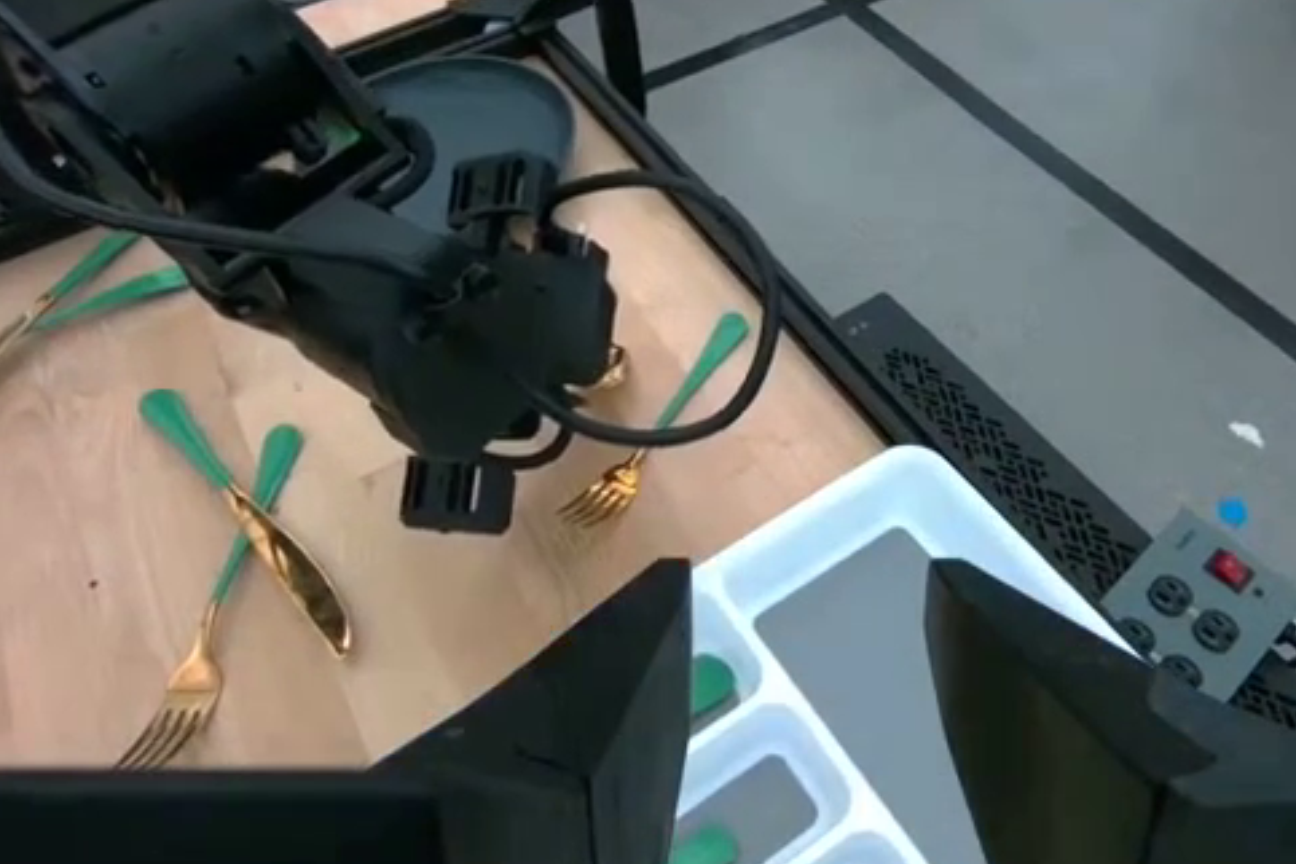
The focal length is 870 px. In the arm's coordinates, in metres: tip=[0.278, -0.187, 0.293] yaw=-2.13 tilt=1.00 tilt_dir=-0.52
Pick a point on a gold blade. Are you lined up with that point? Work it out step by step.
Gold blade: pixel (307, 586)
Where the gripper would land, going straight down: below the image
Gap right in the image ≈ -0.241 m
Gap up in the image ≈ 0.156 m
Image right, in the arm's axes = (cos(yaw), sin(yaw)) = (cos(-2.13), sin(-2.13)) = (-0.531, -0.848)
Image up, in the arm's axes = (-sin(yaw), cos(yaw)) = (0.848, -0.531)
Move = gap right × image right + gap up × image up = -0.241 × (-0.531, -0.848) + 0.156 × (0.848, -0.531) = (0.260, 0.122) m
Goal = tip + move = (0.278, -0.187) + (0.260, 0.122) = (0.538, -0.065) m
Distance to move = √(0.260² + 0.122²) = 0.287 m
Lined up (within 0.02 m)? 0.287 ≥ 0.02, so no
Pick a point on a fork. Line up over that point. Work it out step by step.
Fork: pixel (599, 505)
Where the gripper would land, going straight down: below the image
Gap right in the image ≈ -0.096 m
Gap up in the image ≈ 0.200 m
Image right, in the arm's axes = (cos(yaw), sin(yaw)) = (cos(-2.13), sin(-2.13)) = (-0.531, -0.848)
Image up, in the arm's axes = (-sin(yaw), cos(yaw)) = (0.848, -0.531)
Move = gap right × image right + gap up × image up = -0.096 × (-0.531, -0.848) + 0.200 × (0.848, -0.531) = (0.221, -0.025) m
Goal = tip + move = (0.278, -0.187) + (0.221, -0.025) = (0.499, -0.212) m
Distance to move = √(0.221² + (-0.025)²) = 0.222 m
Lined up before moving (within 0.02 m)? 0.222 ≥ 0.02, so no
